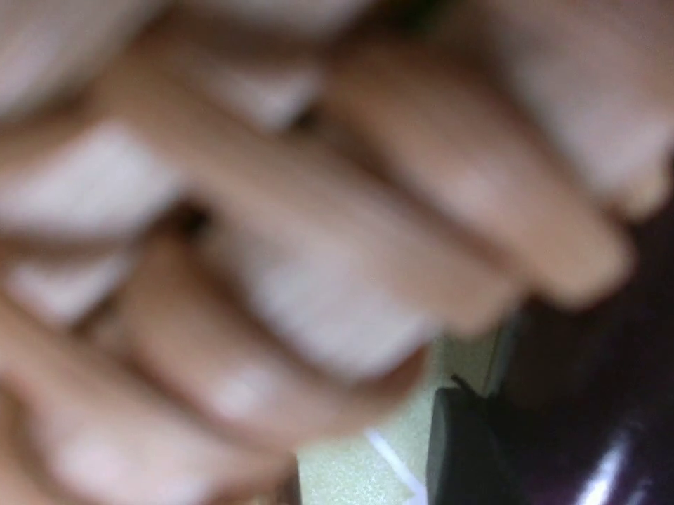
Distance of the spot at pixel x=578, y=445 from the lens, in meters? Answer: roughly 0.103 m
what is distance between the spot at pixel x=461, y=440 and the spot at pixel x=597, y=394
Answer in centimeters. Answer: roughly 2.5 cm
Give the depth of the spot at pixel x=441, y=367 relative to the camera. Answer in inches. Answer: roughly 5.2 in
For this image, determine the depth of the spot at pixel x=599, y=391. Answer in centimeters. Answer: roughly 10.1 cm
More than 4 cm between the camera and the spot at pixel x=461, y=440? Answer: yes
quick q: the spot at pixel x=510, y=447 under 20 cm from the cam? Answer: yes
